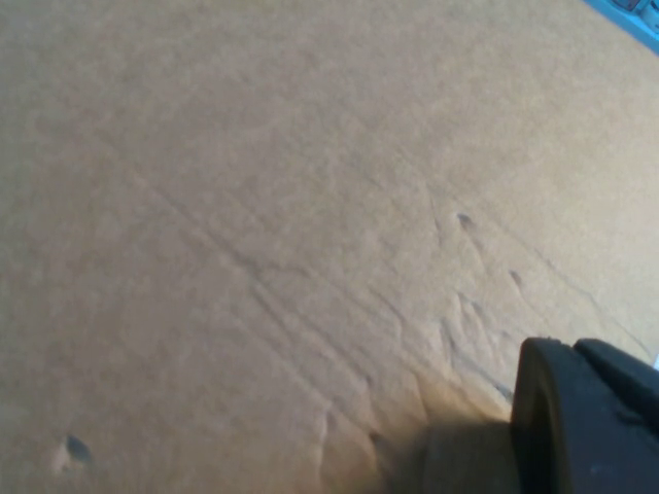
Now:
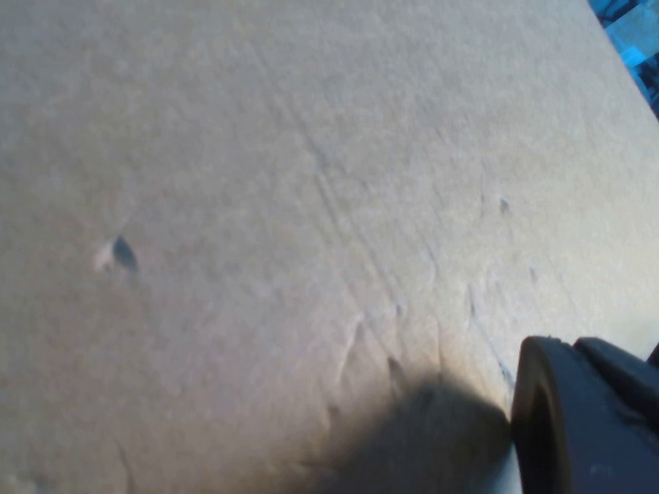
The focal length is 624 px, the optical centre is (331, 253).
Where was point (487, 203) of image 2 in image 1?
[444, 227]
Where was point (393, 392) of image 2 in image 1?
[382, 467]
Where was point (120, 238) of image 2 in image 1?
[70, 436]
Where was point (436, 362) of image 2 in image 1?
[422, 417]
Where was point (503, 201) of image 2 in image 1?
[461, 216]
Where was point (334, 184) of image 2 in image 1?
[271, 287]
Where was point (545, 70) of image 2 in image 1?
[481, 56]
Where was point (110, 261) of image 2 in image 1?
[67, 461]
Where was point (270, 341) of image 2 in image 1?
[238, 471]
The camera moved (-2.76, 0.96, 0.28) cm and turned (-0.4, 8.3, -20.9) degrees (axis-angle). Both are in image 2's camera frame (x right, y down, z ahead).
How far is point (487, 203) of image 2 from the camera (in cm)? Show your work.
Match in image 1: (444, 227)
Lens distortion: small
With the camera's turn undone = (444, 227) rotated by (0.4, -8.3, 20.9) degrees = (357, 248)
Parallax in x = 357 - 487 = -130 px
Pixels from centre = 357 - 331 = 26 px
Depth = (focal length · move right - pixels from centre · move ahead) / parallax = (624 · (-2.76) - 26 · 0.28) / (-130) = (-1722.24 - 7.28) / (-130) = -1729.52 / (-130) = 13.3 cm
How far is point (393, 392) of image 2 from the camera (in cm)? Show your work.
Match in image 1: (382, 467)
Lens distortion: small
With the camera's turn undone = (382, 467) rotated by (0.4, -8.3, 20.9) degrees = (214, 452)
Parallax in x = 214 - 393 = -179 px
Pixels from centre = 214 - 331 = -117 px
Depth = (focal length · move right - pixels from centre · move ahead) / parallax = (624 · (-2.76) - (-117) · 0.28) / (-179) = (-1722.24 - (-32.76)) / (-179) = -1689.48 / (-179) = 9.4 cm
